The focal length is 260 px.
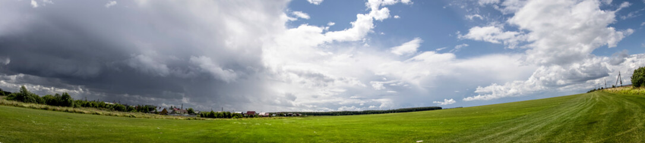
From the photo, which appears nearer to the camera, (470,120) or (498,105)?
(470,120)

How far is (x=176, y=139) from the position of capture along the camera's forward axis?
25.8 meters

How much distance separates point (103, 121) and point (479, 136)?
45.7 meters

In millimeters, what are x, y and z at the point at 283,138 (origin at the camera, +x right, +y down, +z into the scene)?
(-4611, 7800, 30188)

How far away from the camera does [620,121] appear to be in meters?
19.6

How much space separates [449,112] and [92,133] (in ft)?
221

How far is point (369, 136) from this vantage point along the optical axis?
30.3m

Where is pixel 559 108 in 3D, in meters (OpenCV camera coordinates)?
(36.12, 5.67, 39.47)

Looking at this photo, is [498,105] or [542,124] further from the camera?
[498,105]

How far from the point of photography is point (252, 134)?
3206 cm

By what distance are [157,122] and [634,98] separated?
3099 inches

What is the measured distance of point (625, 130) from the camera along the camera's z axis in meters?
16.7

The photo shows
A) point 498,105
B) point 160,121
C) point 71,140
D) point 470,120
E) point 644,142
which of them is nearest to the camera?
point 644,142

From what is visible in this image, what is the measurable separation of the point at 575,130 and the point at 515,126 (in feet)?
26.6

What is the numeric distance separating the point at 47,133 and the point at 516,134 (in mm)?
36957

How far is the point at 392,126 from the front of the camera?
39750mm

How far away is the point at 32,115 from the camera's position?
30641 mm

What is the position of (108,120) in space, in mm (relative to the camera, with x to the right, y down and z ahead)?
(-32485, 7455, 39344)

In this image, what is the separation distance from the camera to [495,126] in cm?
2870

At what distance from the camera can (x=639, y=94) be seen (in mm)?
45969

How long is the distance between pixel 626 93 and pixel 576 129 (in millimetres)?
55673

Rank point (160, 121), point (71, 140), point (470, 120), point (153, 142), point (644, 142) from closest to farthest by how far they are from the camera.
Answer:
point (644, 142) → point (71, 140) → point (153, 142) → point (470, 120) → point (160, 121)
